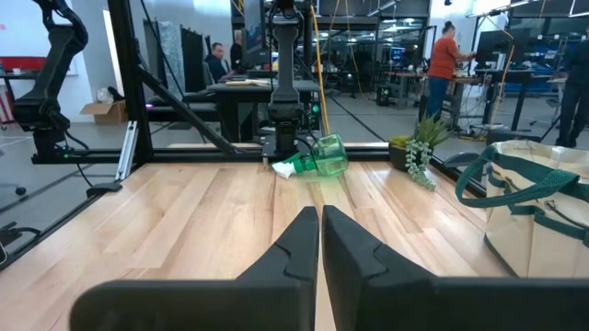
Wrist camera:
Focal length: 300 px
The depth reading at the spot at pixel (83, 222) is 18.9 inches.
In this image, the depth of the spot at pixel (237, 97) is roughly 46.9 inches.
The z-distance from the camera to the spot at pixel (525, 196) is 11.2 inches.
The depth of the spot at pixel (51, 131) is 29.0 inches.
